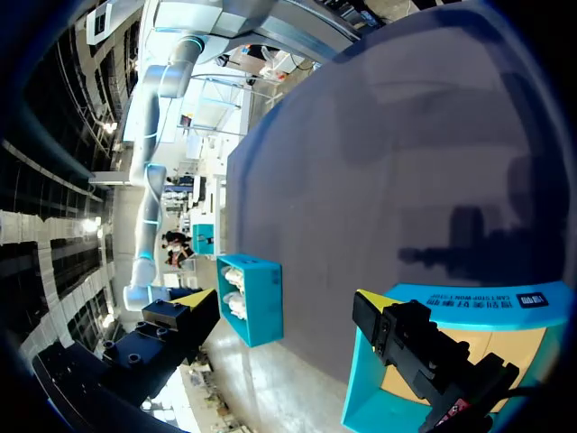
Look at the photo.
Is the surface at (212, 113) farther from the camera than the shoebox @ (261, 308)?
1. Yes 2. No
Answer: 1
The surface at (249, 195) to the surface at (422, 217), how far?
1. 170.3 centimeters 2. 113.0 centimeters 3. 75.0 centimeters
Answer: 3
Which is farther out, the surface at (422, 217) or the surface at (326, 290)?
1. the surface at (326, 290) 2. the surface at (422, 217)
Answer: 1
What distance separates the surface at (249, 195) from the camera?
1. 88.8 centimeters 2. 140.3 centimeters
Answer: 1
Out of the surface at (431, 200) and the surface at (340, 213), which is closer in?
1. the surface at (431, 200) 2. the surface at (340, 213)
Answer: 1
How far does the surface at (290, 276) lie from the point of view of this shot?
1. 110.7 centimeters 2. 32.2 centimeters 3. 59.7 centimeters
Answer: 3
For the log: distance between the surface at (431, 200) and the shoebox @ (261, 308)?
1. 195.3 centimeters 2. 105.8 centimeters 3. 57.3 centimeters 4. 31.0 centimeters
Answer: 3
